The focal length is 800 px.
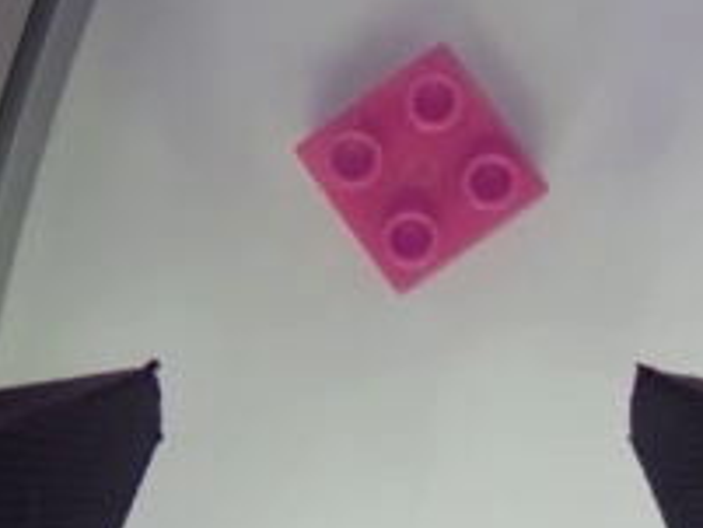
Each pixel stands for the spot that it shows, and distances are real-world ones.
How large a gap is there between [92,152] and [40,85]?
0.060 ft

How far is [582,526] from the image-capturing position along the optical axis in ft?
0.522

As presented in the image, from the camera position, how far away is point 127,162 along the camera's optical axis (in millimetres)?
157

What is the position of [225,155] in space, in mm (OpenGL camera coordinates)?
(-25, 21, -155)

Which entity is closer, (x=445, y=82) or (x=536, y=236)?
(x=445, y=82)

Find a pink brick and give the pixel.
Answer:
(421, 166)

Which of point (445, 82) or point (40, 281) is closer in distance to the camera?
point (445, 82)

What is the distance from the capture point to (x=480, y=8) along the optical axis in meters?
0.146

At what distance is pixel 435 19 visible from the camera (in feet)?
0.484

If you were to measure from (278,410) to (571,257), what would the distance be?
2.62 inches

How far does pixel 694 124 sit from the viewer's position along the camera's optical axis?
0.145 metres

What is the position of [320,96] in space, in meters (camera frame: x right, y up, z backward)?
(-0.006, 0.032, -0.152)

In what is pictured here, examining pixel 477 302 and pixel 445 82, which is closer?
pixel 445 82

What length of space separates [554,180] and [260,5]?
6.7 cm

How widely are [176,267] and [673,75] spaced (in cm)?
10.7

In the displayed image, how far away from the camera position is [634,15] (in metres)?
0.143

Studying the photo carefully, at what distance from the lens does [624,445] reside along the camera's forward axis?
0.156 meters

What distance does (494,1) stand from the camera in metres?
0.146
